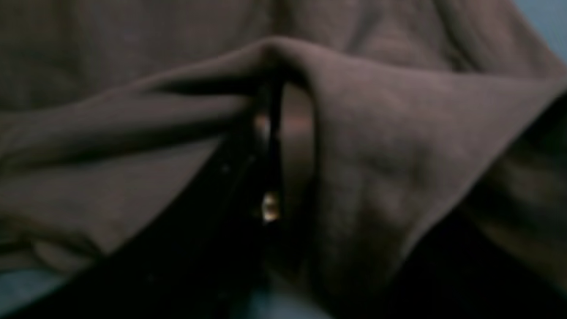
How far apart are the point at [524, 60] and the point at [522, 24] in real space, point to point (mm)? 14 mm
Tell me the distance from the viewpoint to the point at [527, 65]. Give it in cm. 14.2 cm
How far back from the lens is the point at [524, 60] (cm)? 14.3 cm
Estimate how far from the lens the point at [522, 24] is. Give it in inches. 5.7 in
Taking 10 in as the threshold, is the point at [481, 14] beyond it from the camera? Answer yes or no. no
